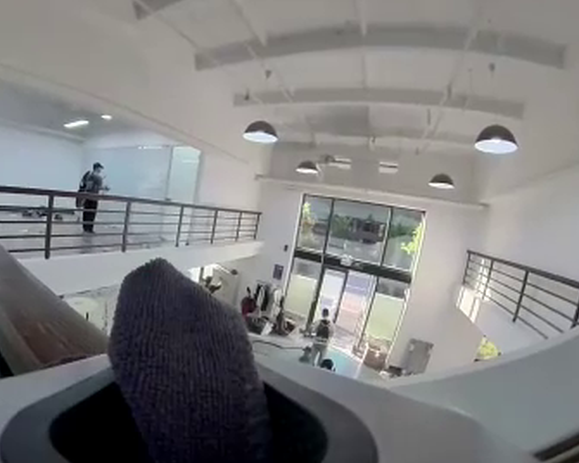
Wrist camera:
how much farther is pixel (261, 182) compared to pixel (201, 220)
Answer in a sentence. The distance from the camera to pixel (261, 182) minus the distance to pixel (201, 220) comes out to 2.30 m.
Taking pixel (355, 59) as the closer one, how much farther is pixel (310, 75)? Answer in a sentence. The extra depth of pixel (310, 75) over pixel (355, 59) is 0.54 m.
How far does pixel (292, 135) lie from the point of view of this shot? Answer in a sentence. From the lens, pixel (292, 135) is about 6.40 m away.
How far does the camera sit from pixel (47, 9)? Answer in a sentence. Pixel (47, 9) is at a depth of 1.43 m.
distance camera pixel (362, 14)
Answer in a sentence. The distance between the camera and pixel (362, 14) comes out to 2.66 m.
